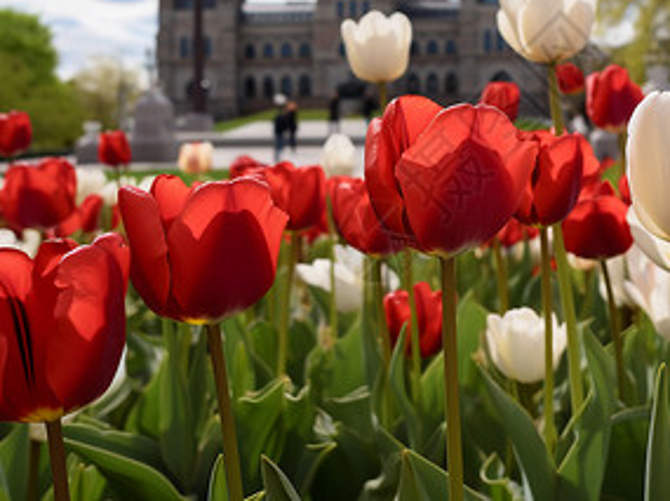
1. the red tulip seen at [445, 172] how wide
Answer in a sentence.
Measured across, the red tulip seen at [445, 172] comes to 64 mm.
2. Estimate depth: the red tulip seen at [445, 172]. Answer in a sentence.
The estimated depth of the red tulip seen at [445, 172] from the camera is 533 mm.
